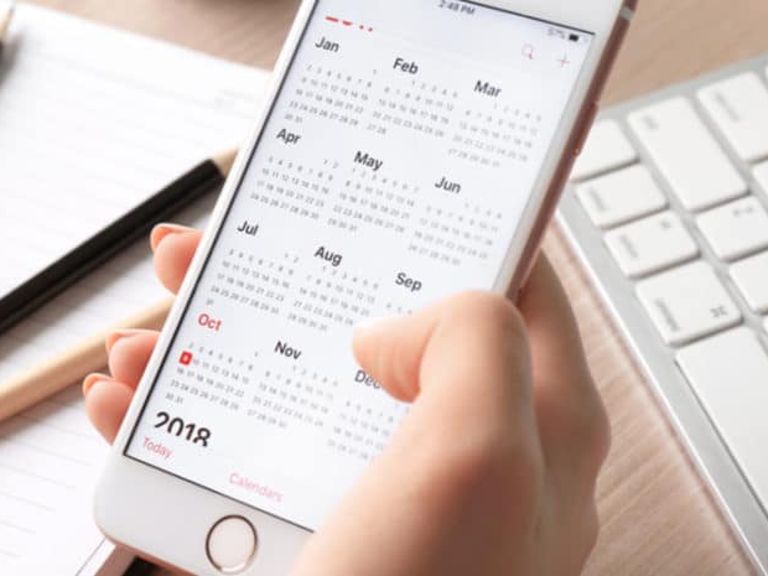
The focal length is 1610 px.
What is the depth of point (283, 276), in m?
0.424
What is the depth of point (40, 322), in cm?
47.7
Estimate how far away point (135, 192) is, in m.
0.504
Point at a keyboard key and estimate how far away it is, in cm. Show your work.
Position in the image: (686, 154)
Edges: (645, 108), (725, 200)
Size in the image = √((725 - 645)² + (200 - 108)²) = 122 px
Real size ≈ 3.6 cm
Depth = focal length · real size / size in the image = 1610 · 3.6 / 122 = 47.5 cm
